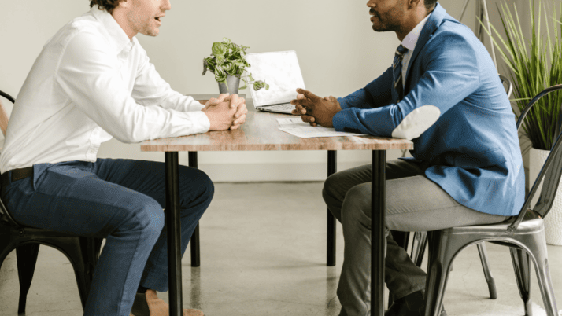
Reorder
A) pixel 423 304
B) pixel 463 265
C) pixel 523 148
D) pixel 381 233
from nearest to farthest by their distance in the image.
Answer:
pixel 381 233
pixel 423 304
pixel 463 265
pixel 523 148

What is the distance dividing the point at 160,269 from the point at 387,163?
2.92 ft

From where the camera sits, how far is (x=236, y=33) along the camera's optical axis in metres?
4.74

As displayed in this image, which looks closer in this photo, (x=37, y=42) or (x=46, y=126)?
(x=46, y=126)

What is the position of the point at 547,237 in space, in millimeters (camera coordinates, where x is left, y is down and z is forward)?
(-1293, 384, 3442)

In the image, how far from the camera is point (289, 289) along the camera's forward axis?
111 inches

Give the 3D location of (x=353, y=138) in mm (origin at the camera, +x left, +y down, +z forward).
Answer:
(-201, -54, 1945)

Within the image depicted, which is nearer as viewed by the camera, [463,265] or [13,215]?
[13,215]

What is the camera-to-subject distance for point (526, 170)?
16.4ft

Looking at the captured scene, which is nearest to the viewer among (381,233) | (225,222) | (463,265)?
(381,233)

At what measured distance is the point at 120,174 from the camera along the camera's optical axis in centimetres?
238

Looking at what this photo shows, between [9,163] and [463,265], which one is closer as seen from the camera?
[9,163]

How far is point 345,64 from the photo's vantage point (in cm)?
484

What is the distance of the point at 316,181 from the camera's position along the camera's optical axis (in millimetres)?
4909

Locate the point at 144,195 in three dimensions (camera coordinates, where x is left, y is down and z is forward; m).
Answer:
(0.40, 0.11, 2.03)

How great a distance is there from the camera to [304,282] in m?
2.91

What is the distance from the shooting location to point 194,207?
94.0 inches

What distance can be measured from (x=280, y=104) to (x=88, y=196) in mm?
985

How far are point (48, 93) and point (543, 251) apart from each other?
1.61 meters

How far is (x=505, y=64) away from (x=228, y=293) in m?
2.92

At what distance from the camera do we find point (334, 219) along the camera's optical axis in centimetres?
309

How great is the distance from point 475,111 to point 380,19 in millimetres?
449

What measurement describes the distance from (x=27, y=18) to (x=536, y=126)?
3290 millimetres
